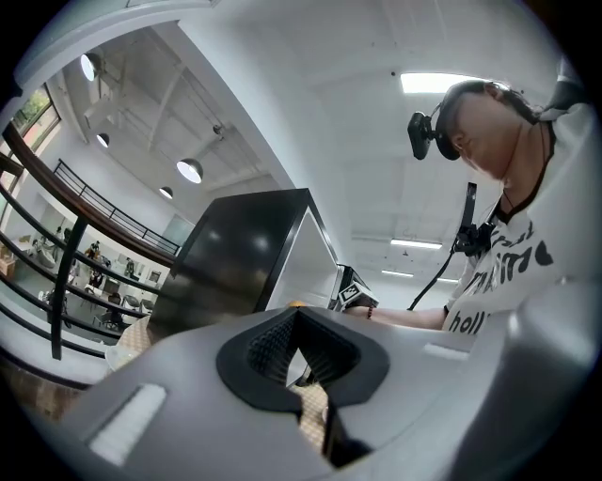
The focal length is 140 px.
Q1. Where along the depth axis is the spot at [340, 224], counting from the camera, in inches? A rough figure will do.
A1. 140

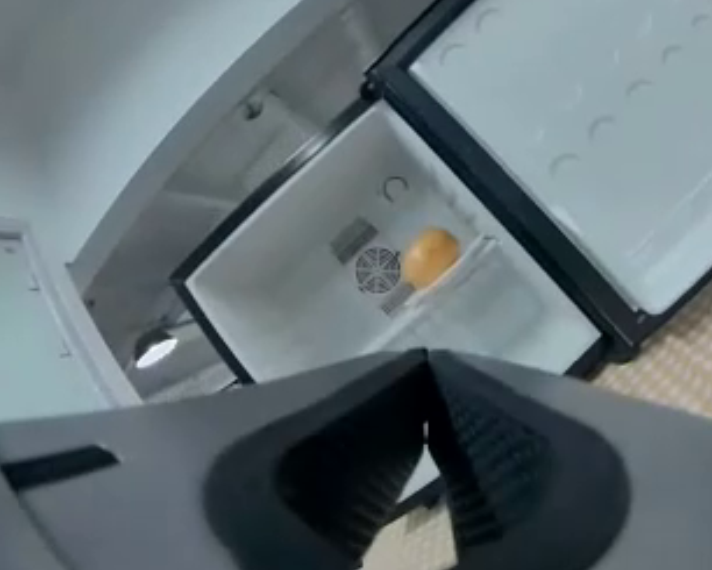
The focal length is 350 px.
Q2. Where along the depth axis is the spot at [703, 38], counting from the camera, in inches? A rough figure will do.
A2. 7

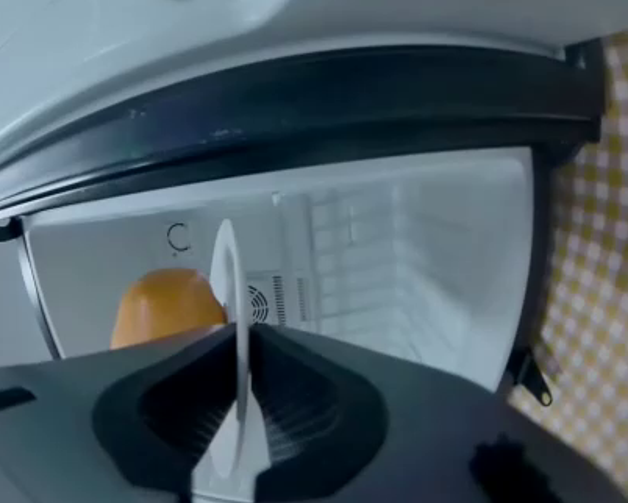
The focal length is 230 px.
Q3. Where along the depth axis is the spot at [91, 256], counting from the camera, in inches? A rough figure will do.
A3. 7

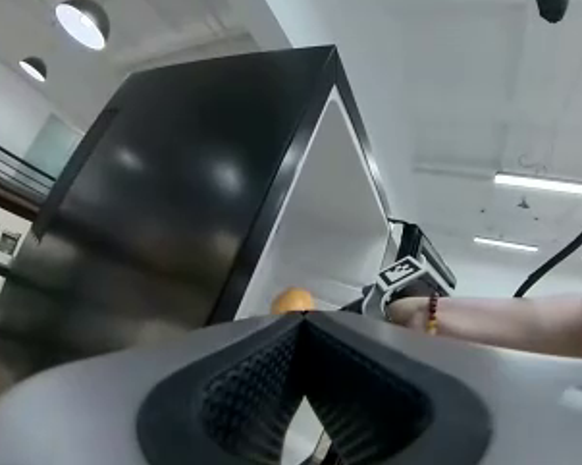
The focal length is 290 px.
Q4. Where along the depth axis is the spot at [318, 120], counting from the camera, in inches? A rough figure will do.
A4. 8

